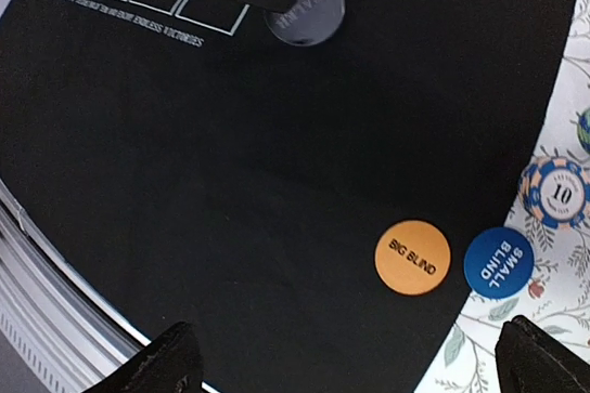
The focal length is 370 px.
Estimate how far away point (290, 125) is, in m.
0.261
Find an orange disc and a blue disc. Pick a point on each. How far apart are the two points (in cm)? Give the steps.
Orange disc: pixel (413, 252), depth ≈ 23.0 cm
Blue disc: pixel (498, 263), depth ≈ 21.9 cm
Difference in the image plane ≈ 5.6 cm
Depth difference = 23.0 − 21.9 = 1.1 cm
Distance = √(difference in the image plane² + depth difference²) = √(5.6² + 1.1²) = 5.7 cm
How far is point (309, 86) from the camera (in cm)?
26.4
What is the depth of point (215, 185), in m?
0.262
